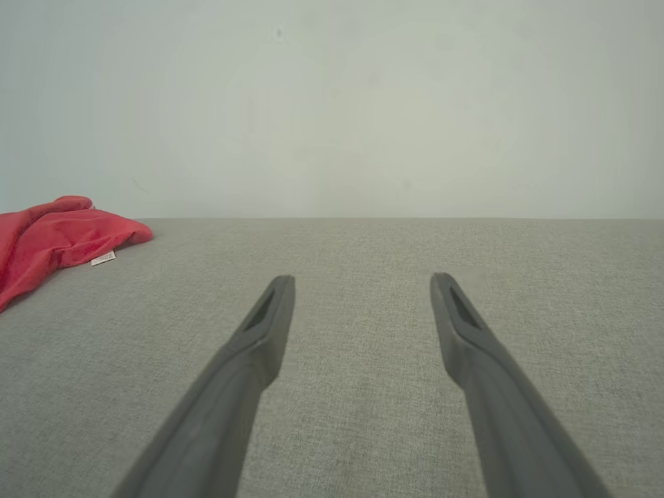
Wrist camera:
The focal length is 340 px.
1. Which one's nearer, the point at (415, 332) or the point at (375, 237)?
The point at (415, 332).
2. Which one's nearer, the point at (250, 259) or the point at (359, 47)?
The point at (250, 259).
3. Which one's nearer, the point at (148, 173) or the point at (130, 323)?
The point at (130, 323).
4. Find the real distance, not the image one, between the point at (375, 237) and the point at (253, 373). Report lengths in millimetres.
319 mm.
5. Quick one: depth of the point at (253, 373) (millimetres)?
80 mm.
